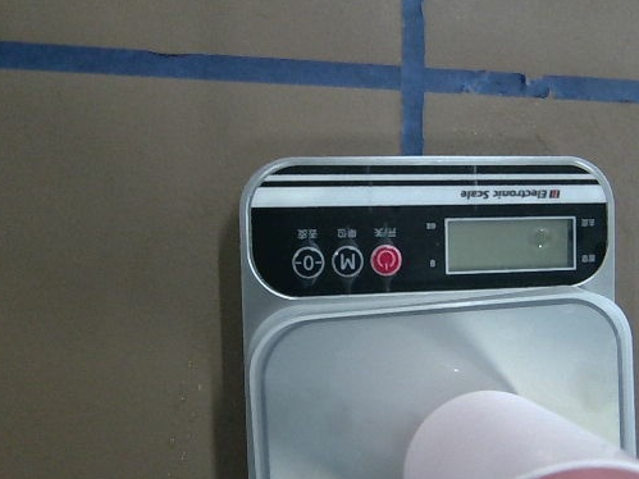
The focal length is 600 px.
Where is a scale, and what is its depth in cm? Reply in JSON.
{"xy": [411, 284], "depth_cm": 22.6}
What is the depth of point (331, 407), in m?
0.21
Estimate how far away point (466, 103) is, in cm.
24.9
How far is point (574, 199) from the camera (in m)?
0.24
